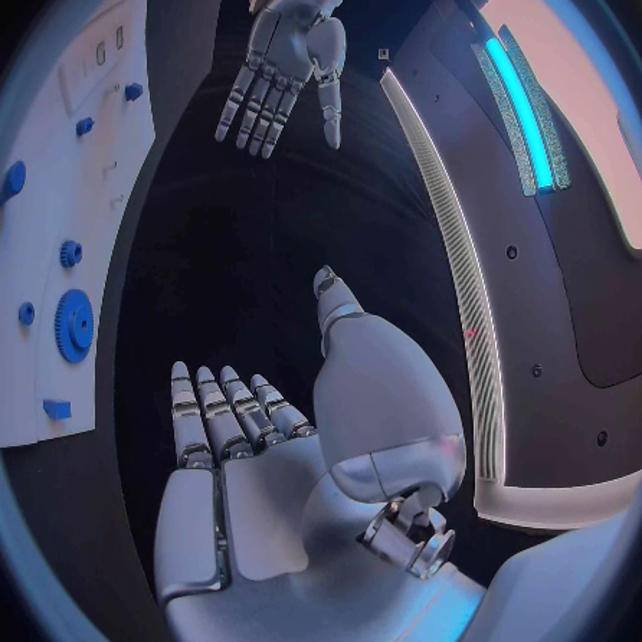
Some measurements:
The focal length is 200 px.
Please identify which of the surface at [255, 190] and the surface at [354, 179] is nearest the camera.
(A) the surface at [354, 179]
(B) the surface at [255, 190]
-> B
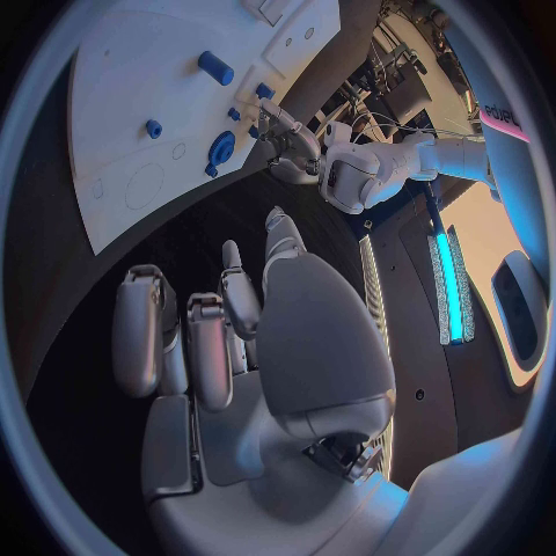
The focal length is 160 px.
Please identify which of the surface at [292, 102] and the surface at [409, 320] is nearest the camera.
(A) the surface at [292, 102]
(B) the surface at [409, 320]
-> A
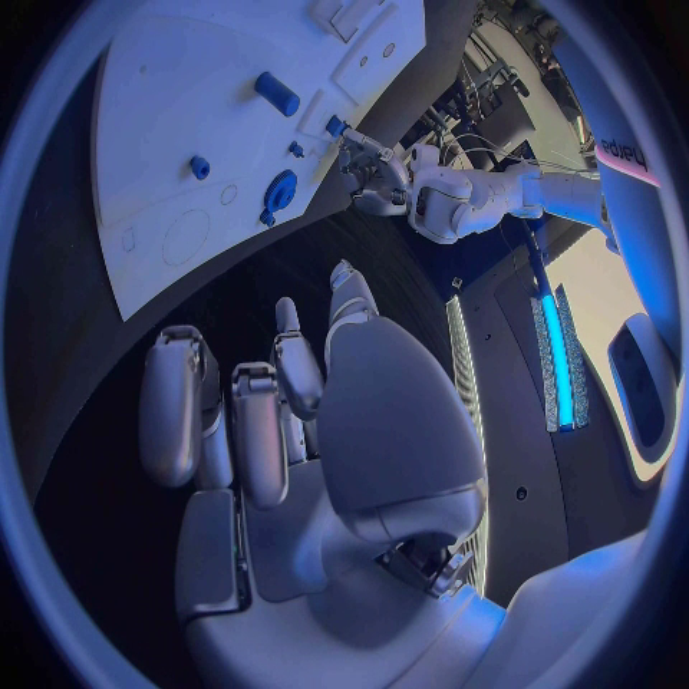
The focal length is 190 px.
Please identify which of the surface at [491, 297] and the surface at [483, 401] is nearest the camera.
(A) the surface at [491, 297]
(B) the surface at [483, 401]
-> B
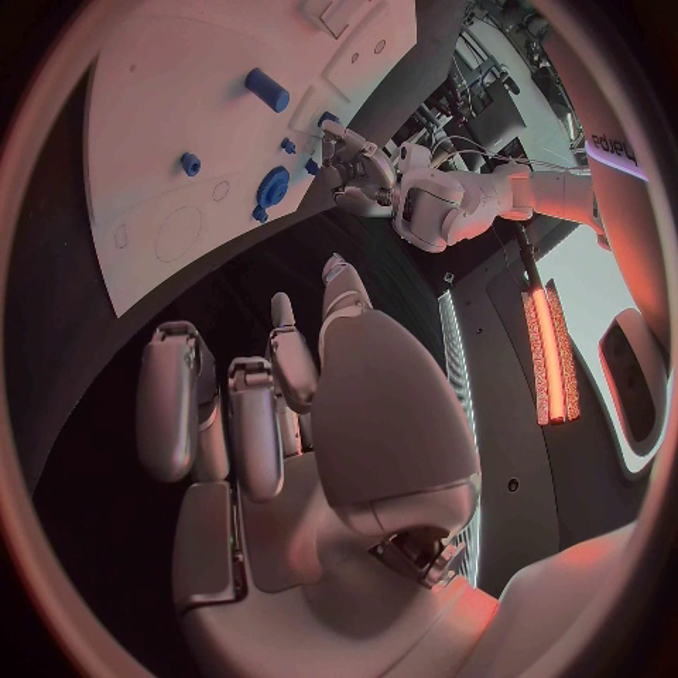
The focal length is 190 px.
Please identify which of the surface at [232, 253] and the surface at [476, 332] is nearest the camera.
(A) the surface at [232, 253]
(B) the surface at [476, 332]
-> A
